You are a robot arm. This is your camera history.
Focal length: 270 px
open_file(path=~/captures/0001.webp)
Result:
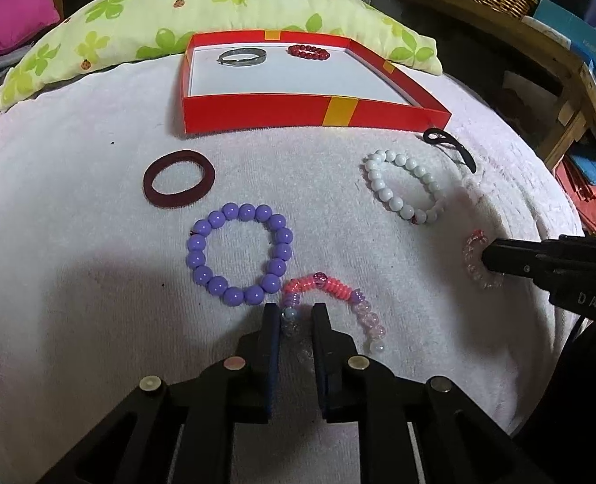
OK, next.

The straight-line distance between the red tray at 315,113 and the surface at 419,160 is 9.9 cm.
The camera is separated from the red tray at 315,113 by 20.2 cm.
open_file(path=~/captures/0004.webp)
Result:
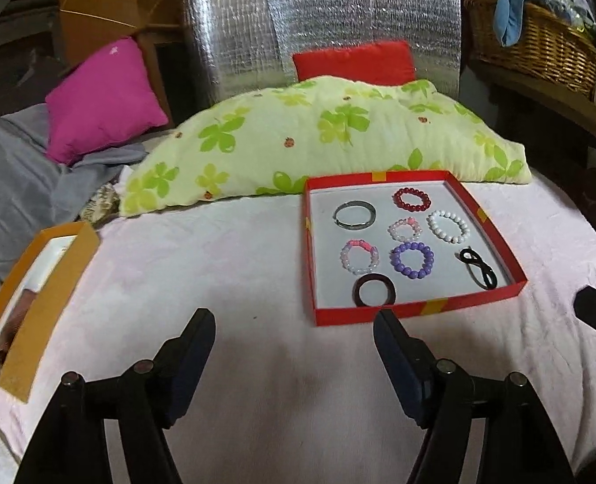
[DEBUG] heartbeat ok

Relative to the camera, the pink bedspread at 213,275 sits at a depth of 34.8 cm.
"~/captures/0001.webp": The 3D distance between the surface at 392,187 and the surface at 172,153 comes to 15.8 cm.
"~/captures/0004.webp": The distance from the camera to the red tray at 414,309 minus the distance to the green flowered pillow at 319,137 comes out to -19.0 cm.
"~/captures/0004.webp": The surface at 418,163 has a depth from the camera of 43.8 cm.
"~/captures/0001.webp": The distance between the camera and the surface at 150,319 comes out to 11.1 cm.
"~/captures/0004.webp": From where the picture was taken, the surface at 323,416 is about 20.5 cm away.
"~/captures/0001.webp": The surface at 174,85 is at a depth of 24.4 cm.
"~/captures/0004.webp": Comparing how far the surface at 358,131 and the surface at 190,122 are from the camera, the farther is the surface at 190,122.
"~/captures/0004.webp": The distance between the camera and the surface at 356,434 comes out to 18.8 cm.
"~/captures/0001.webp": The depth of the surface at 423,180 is 19.6 cm.
